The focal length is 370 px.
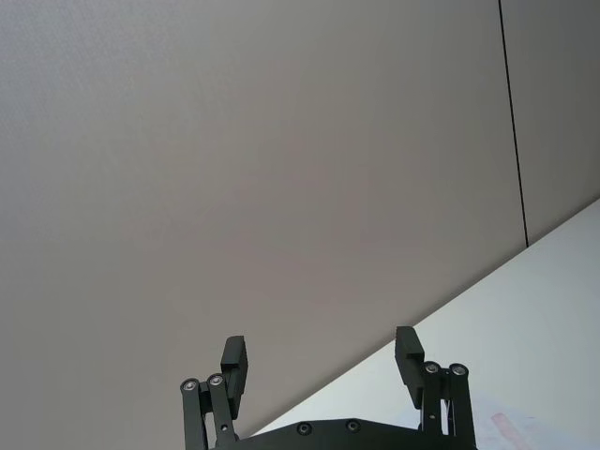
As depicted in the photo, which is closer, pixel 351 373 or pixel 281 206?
pixel 281 206

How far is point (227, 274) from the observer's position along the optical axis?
33.7 centimetres

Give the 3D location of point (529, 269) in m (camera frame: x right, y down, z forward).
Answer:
(0.314, 0.069, 0.506)

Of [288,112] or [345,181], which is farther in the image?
[345,181]

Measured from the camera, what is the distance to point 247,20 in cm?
31.6

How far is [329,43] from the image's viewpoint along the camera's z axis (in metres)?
0.36

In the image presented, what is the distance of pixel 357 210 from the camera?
15.76 inches

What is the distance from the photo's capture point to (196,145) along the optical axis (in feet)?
1.01

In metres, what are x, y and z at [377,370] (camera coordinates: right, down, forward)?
(0.082, 0.165, 0.400)

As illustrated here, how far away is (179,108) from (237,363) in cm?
21.6

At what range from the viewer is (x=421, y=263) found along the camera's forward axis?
1.508ft

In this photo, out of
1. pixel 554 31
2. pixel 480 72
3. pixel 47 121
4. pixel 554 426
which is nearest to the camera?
pixel 47 121

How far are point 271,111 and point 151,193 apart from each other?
12.8 cm

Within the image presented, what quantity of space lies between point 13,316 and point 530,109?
2.101ft

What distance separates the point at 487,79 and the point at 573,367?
347 millimetres

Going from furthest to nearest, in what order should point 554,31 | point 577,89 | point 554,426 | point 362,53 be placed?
point 577,89
point 554,31
point 362,53
point 554,426

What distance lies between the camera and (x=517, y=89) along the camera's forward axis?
1.669 ft

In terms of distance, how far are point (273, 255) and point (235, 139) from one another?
115mm

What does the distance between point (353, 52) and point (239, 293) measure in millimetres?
265

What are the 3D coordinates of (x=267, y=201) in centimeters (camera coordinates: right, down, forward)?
(-3.2, -1.7, 34.7)

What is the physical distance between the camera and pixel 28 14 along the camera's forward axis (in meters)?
0.24

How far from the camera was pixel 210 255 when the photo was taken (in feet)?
1.07

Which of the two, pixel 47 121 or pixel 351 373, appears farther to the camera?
pixel 351 373
